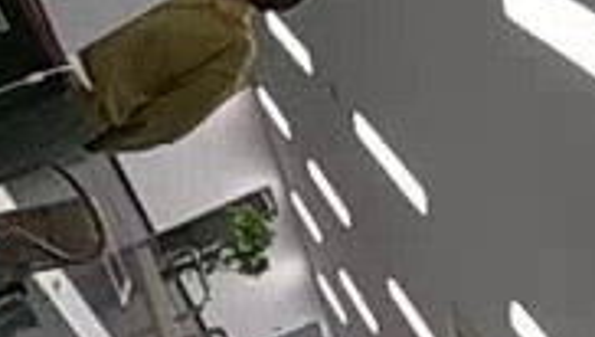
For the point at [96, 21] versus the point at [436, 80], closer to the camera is the point at [96, 21].
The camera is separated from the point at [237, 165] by 8.15 m.
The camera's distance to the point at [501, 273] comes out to 5.00 m.
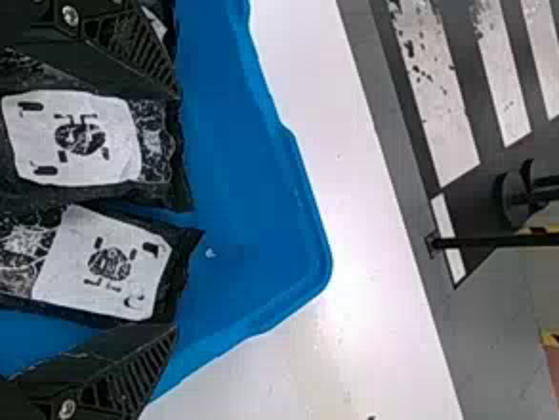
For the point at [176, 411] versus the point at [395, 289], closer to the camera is the point at [176, 411].
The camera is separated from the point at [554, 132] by 2.65 m.
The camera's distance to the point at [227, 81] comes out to 0.30 m.
